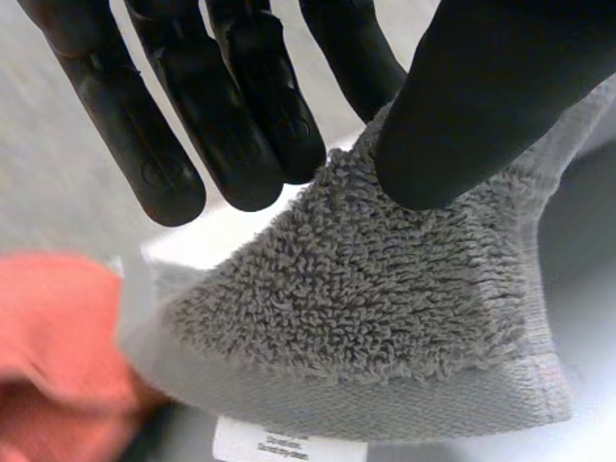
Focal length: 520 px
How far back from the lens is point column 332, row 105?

About 694 mm.

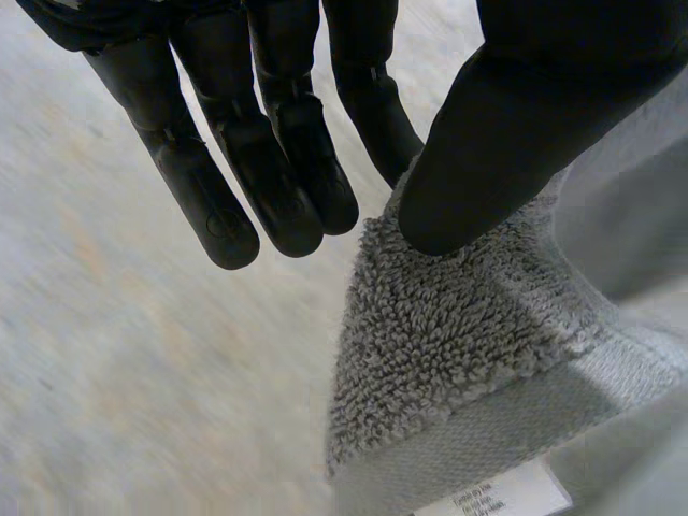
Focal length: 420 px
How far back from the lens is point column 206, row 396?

About 490 mm.

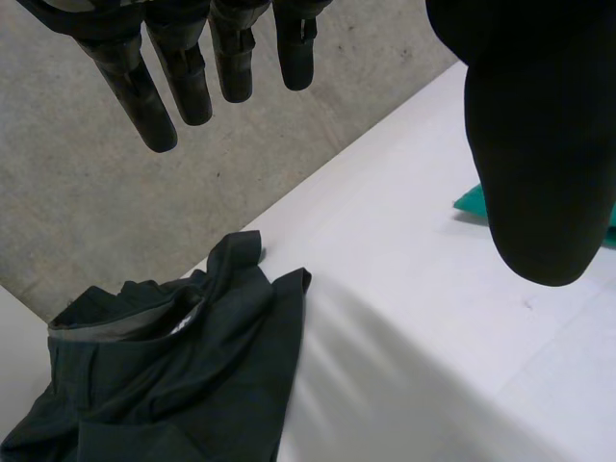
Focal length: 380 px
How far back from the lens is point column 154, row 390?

About 291 mm.

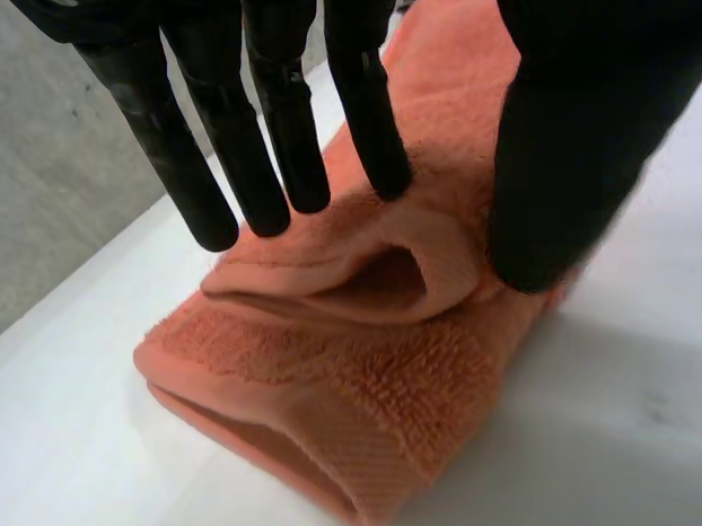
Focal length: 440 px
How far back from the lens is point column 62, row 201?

About 583 mm.

